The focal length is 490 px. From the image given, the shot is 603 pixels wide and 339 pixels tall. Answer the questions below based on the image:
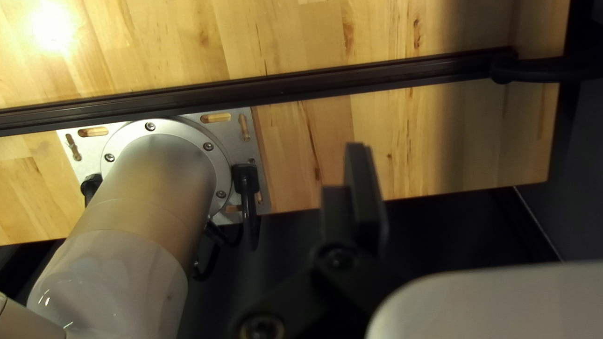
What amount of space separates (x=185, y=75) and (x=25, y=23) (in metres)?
0.138

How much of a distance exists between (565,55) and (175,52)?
331 millimetres

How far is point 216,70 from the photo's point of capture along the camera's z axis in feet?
1.460

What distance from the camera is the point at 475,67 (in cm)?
43.2

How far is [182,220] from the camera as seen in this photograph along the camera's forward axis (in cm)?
37.8

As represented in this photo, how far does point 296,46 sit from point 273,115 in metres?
0.068

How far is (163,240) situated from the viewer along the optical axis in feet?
1.145

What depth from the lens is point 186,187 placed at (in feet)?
1.336

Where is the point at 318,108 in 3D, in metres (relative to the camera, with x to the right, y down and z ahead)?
(0.016, -0.057, 0.462)

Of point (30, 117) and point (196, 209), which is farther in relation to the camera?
point (30, 117)

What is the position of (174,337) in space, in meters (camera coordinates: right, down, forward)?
(-0.080, 0.106, 0.312)

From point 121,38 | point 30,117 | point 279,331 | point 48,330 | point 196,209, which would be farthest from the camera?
point 30,117

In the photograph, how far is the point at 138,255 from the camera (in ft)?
1.075

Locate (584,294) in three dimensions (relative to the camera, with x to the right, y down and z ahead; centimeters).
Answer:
(4.2, 1.9, 7.3)

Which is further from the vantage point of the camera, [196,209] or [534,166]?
[534,166]

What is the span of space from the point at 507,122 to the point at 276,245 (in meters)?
0.283

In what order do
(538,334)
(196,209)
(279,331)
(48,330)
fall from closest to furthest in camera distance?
1. (538,334)
2. (279,331)
3. (48,330)
4. (196,209)

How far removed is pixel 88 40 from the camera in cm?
43.3

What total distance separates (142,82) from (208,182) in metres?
0.110

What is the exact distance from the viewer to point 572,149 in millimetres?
576

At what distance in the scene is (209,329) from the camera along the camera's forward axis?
52.0cm

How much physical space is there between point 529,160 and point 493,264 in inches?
6.06
